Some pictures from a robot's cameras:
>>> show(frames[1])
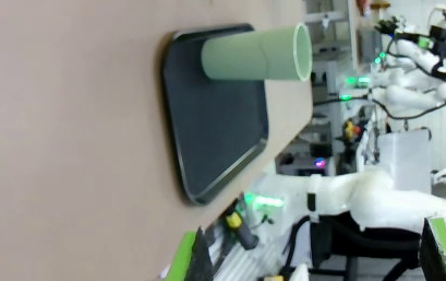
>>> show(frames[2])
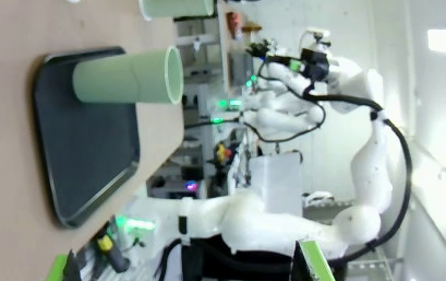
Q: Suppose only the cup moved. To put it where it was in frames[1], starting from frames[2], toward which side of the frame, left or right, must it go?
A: right
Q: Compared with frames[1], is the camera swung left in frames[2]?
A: no
